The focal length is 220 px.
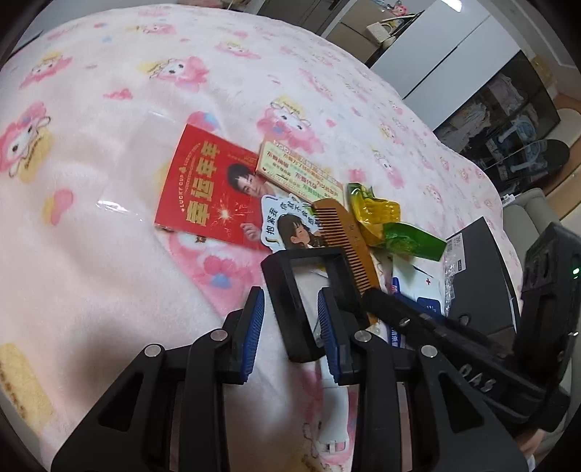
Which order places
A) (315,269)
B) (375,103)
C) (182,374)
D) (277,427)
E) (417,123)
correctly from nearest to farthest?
(182,374) → (277,427) → (315,269) → (375,103) → (417,123)

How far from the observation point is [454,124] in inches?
53.93

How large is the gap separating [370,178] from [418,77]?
6.055 feet

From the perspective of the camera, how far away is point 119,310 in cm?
7.1

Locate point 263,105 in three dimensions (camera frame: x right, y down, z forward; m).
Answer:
(-0.029, -0.149, 0.222)

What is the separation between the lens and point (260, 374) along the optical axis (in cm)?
9.8

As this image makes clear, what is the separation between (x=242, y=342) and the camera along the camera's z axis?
0.076m

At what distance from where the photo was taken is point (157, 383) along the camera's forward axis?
0.163 feet

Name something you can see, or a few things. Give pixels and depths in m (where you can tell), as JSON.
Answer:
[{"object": "girl sticker", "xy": [291, 223], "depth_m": 0.171}, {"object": "white-blue wipes pack", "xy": [417, 291], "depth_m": 0.202}, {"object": "black-framed clear box", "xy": [308, 301]}, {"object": "blanket", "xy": [109, 254], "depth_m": 0.079}, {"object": "red card", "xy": [203, 189], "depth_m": 0.134}, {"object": "dark grey box", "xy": [479, 283]}]

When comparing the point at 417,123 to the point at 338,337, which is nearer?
the point at 338,337

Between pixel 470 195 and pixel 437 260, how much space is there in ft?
3.133

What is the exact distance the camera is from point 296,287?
0.123 meters

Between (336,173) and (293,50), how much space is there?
49.3 cm

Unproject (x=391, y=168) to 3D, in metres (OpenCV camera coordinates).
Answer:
(0.179, -0.118, 0.346)

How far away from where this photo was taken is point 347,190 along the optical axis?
241 millimetres

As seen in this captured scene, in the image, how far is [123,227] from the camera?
90mm

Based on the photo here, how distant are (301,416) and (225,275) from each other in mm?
96

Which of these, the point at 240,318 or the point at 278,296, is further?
the point at 278,296
